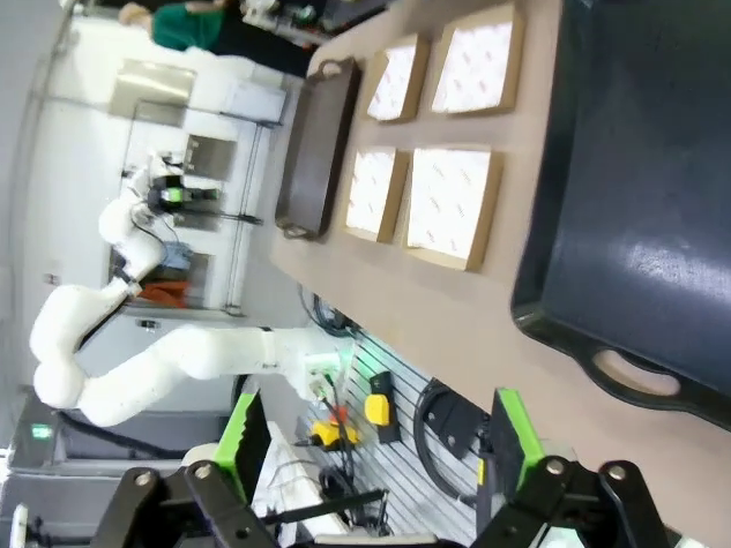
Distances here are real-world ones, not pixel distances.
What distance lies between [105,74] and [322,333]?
12.400ft

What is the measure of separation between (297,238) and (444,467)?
541 millimetres

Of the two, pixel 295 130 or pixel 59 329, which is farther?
pixel 295 130

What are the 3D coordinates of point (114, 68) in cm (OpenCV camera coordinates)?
(-238.4, -196.2, 315.4)

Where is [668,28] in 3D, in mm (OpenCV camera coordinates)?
(276, -228, 263)

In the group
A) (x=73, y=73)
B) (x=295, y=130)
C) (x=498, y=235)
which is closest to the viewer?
(x=498, y=235)

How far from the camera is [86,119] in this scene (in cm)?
313.9

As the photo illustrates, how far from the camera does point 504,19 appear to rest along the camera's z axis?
1.398ft

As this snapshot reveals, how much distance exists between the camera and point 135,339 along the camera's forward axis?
3.77m

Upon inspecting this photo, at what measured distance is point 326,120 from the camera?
869 millimetres

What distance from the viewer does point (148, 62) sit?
3291 millimetres

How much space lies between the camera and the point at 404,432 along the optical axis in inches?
30.66

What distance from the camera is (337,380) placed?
3.189 feet

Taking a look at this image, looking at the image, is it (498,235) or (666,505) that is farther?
(498,235)

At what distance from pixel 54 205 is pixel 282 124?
7.871 ft

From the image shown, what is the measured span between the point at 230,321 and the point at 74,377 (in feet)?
11.87

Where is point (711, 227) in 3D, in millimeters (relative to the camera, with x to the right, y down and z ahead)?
(269, -38, 245)

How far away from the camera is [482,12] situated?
1.465 feet

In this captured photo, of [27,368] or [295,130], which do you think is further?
[27,368]

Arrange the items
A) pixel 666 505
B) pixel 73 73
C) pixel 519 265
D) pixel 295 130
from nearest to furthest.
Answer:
pixel 666 505, pixel 519 265, pixel 295 130, pixel 73 73

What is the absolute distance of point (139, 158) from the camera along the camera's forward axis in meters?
3.48

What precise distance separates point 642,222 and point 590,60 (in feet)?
0.58

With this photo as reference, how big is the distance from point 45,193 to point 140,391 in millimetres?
3572
